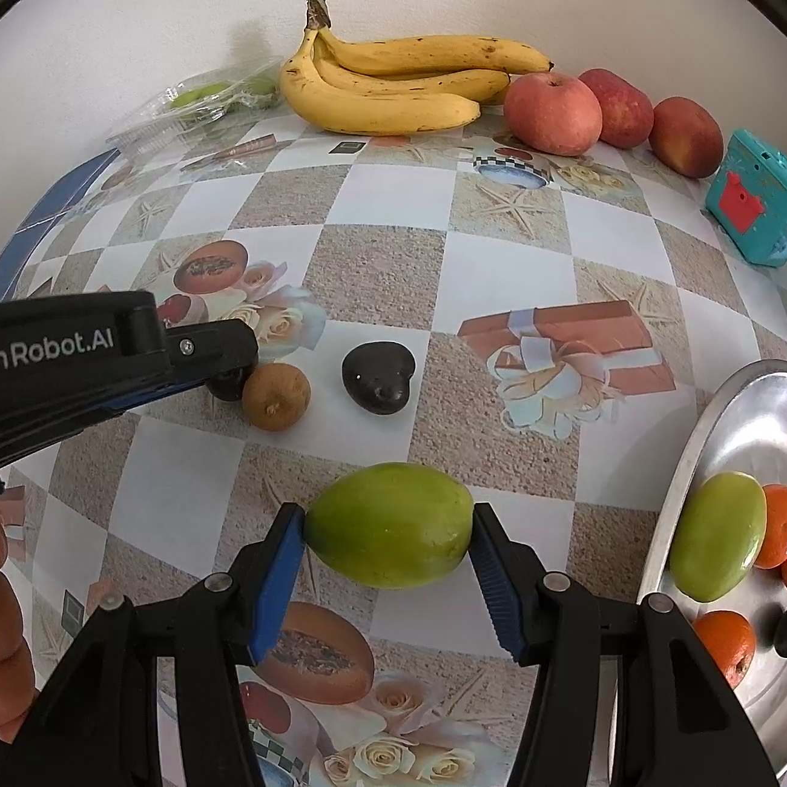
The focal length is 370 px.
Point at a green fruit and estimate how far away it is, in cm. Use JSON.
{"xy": [396, 523], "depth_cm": 9.7}
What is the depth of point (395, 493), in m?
0.101
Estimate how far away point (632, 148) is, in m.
0.205
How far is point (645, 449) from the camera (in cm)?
12.6
